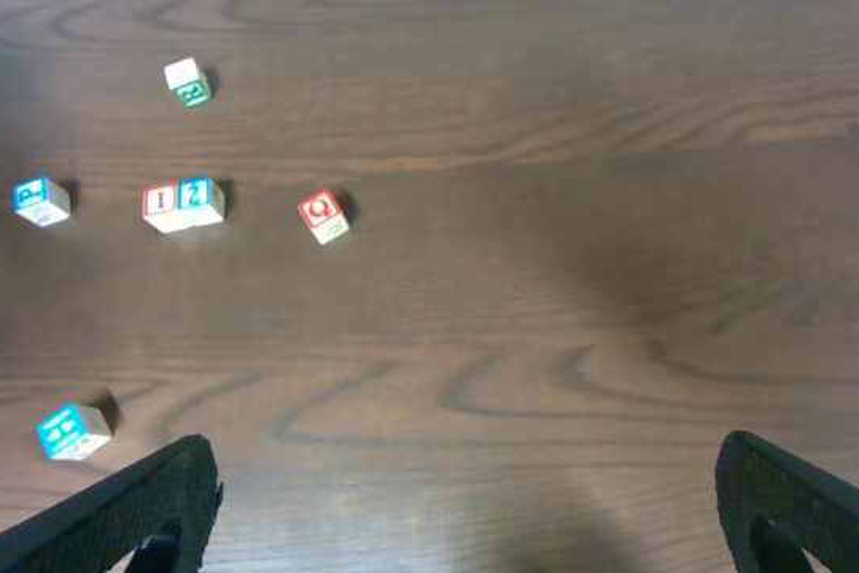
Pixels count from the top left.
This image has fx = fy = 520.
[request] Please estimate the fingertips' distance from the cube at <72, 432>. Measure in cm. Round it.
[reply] 42cm
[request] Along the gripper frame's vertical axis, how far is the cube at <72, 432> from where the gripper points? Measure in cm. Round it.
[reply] 19cm down
